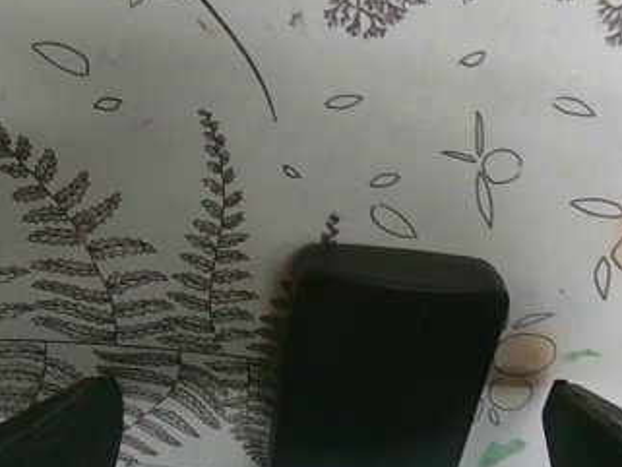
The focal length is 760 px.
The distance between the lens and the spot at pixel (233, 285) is 14 cm.
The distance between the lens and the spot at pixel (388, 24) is 12 cm.
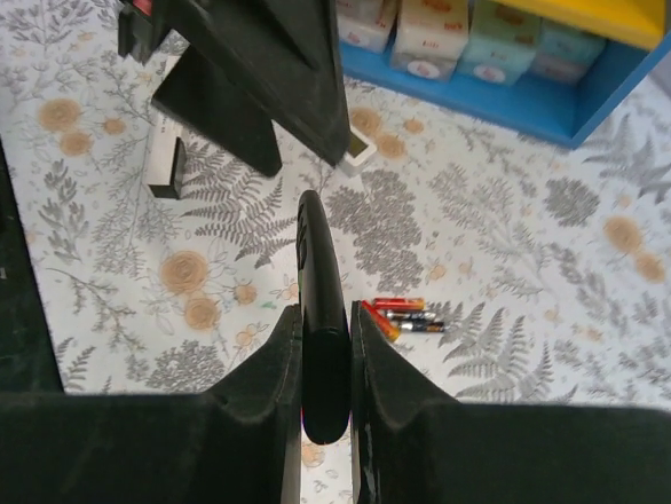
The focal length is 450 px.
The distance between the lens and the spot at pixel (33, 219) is 40 cm.
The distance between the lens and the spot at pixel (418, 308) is 39 cm.
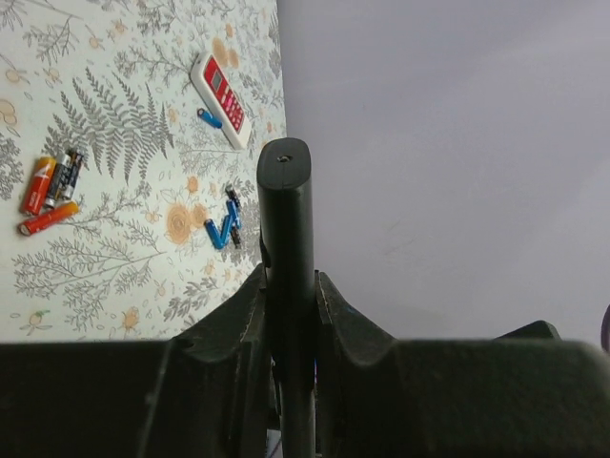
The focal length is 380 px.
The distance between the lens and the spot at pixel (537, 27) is 65 cm.
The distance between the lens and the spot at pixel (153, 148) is 38 cm.
